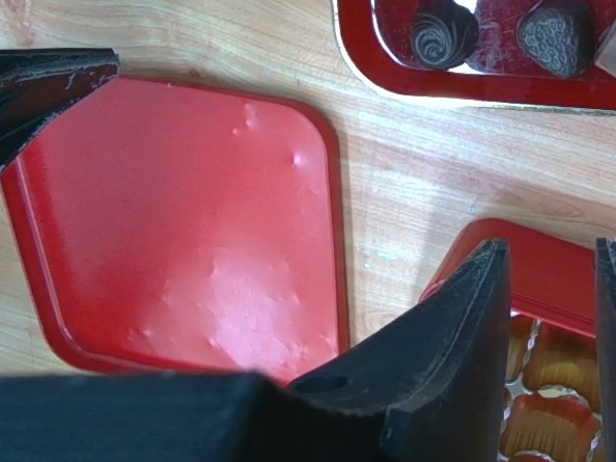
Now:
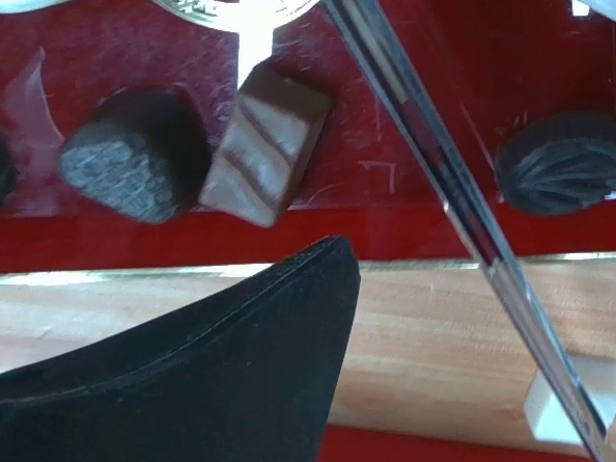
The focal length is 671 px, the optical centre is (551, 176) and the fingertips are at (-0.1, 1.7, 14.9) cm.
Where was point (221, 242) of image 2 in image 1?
[602, 94]
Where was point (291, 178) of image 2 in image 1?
out of view
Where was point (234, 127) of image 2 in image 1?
out of view
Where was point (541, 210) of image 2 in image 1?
out of view
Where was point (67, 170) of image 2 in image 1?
[526, 35]
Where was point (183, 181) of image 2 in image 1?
[585, 52]
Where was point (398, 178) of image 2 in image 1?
out of view
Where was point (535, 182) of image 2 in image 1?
out of view
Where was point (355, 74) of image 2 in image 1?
out of view
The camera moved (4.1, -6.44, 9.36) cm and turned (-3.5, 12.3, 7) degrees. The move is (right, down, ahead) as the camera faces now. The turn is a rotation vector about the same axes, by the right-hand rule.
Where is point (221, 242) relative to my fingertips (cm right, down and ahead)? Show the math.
Match in image 1: (602, 94)
Lens distortion: small
Without the rotation = (602, 94) rotated by (3.5, -12.3, -7) degrees = (444, 54)
Disparity in x = 444 - 221 = 223 px
Pixels from centre = 444 - 551 = -107 px
Depth = (focal length · move right - pixels from centre · move ahead) / disparity = (671 · 4.1 - (-107) · 9.36) / 223 = (2751.1 - (-1001.52)) / 223 = 3752.62 / 223 = 16.8 cm
Right of the camera = (x - centre x) · depth / focal length = (221 - 551) · 16.8 / 671 = -8.3 cm
Down from the camera = (y - centre y) · depth / focal length = (242 - 176) · 16.8 / 671 = 1.7 cm
Offset = (right, down, depth) - fingertips = (-8.3, 1.7, 16.8) - (-0.1, 1.7, 14.9) = (-8.2, 0.0, 1.9) cm
Would closing now pinch that exact spot? no
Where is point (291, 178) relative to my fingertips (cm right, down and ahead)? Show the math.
Match in image 1: out of view, so can't triangulate
Depth ≈ 16.3 cm
Right of the camera = (x - centre x) · depth / focal length = (291 - 551) · 16.3 / 671 = -6.3 cm
Down from the camera = (y - centre y) · depth / focal length = (178 - 176) · 16.3 / 671 = 0.0 cm
Offset = (right, down, depth) - fingertips = (-6.3, 0.0, 16.3) - (-0.1, 1.7, 14.9) = (-6.2, -1.7, 1.4) cm
Would closing now pinch that exact spot? no
